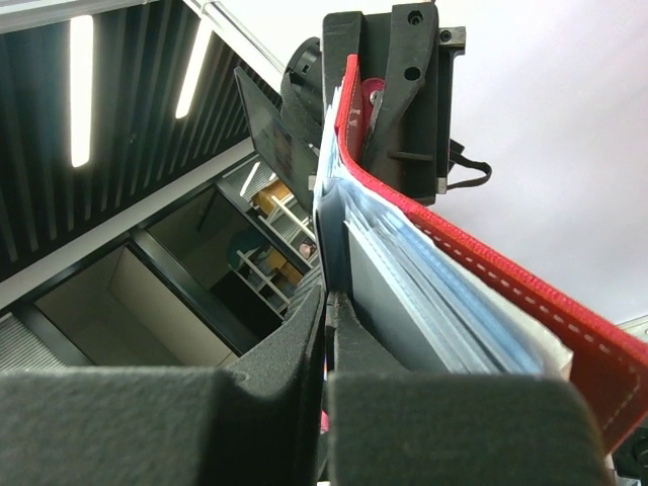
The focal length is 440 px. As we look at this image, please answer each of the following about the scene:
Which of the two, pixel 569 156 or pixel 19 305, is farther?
pixel 19 305

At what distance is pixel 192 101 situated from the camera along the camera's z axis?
3.569 m

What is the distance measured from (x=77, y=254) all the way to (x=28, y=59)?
6.081ft

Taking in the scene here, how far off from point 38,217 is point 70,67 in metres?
1.336

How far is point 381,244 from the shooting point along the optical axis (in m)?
0.112

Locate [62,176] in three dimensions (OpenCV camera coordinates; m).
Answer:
(-1.774, -0.451, 3.035)

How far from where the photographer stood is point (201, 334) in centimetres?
407.8

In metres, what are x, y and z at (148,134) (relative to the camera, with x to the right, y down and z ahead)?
(-1.354, -0.842, 3.428)

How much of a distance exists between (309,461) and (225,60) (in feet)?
12.484

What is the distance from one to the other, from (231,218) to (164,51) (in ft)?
6.336

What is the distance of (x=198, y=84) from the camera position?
345.9 cm

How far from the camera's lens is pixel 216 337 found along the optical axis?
3986mm

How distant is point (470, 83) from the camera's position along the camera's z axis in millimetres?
582

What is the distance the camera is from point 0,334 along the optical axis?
3.376m

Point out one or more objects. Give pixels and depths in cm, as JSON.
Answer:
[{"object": "red cover", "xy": [530, 294], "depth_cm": 9.4}]

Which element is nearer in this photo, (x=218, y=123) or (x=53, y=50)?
(x=53, y=50)

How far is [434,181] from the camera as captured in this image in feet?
0.748
